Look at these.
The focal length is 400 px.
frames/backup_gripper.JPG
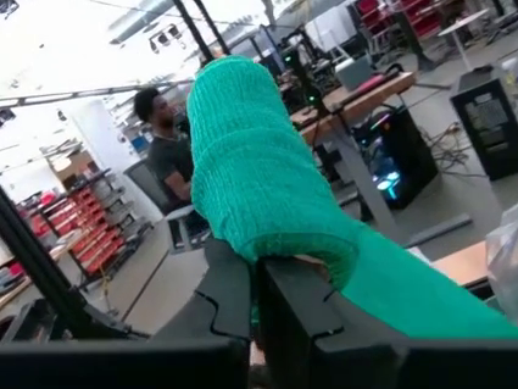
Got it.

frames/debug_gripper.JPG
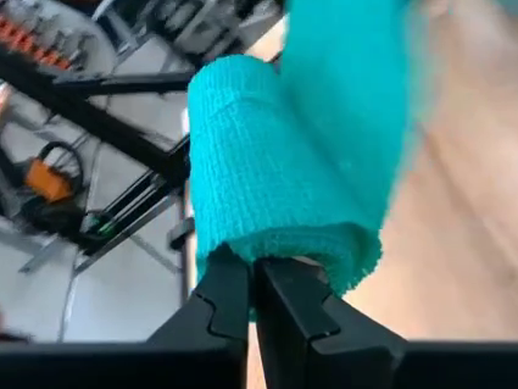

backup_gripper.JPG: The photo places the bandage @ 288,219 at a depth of 0.10 m.
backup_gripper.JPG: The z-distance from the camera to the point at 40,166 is 4.59 m.
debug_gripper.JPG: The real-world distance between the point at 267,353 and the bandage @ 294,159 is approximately 0.05 m.
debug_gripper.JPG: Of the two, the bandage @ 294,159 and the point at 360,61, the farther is the point at 360,61.
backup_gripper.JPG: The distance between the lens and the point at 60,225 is 4.41 m.
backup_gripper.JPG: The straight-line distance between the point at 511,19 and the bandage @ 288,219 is 5.49 m.
